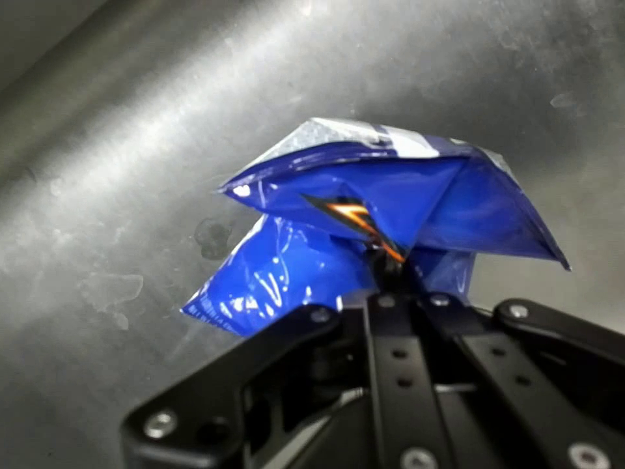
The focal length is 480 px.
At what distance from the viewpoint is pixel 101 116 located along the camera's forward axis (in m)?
0.236

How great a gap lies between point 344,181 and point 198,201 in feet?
0.415

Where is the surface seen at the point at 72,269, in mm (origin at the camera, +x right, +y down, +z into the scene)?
(-133, 19, 260)

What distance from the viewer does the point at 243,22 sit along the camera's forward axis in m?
0.226

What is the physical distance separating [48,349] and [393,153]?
23.2 centimetres

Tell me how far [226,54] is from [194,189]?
0.232 ft

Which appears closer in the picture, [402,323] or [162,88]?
[402,323]

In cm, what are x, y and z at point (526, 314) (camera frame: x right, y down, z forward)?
(5.2, 1.9, 11.7)

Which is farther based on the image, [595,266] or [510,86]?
[595,266]

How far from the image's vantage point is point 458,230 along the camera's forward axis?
0.497 feet

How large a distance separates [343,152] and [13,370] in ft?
0.749

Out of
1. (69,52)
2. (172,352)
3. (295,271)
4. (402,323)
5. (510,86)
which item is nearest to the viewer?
(402,323)

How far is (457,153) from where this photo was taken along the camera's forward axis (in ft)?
0.491

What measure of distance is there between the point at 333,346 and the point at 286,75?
0.526 feet

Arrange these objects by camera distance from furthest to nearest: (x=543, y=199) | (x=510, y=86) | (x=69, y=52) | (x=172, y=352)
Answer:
(x=172, y=352) > (x=543, y=199) > (x=510, y=86) > (x=69, y=52)

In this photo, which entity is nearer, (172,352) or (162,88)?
(162,88)

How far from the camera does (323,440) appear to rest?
8.2 cm

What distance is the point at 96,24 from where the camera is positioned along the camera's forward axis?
0.714 ft

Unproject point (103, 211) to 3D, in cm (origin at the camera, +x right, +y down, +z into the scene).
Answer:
(-11.2, -1.2, 25.1)

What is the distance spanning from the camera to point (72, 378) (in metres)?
0.274

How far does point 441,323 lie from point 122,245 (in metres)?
0.198

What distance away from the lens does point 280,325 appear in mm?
114

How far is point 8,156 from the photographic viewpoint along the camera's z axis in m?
0.236
